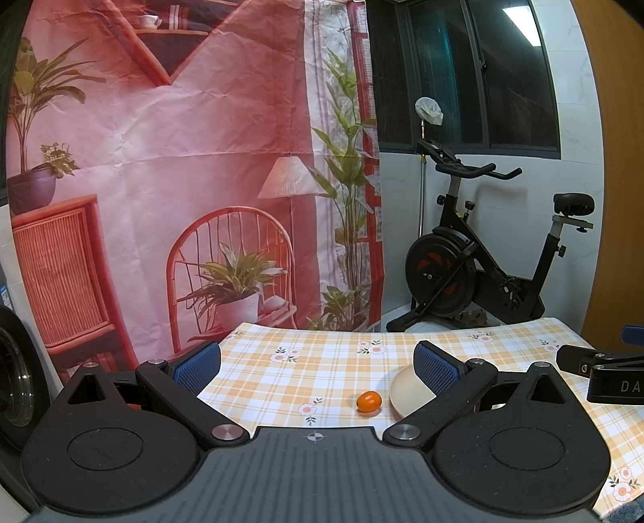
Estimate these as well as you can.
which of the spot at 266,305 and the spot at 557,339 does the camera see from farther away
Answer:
The spot at 266,305.
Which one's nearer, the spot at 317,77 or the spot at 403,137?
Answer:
The spot at 317,77.
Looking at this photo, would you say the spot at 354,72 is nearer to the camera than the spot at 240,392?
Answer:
No.
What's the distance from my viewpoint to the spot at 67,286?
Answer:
18.4 in.
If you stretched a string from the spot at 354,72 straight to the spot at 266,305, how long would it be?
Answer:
36.4 in.
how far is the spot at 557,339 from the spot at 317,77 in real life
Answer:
41.1 in.
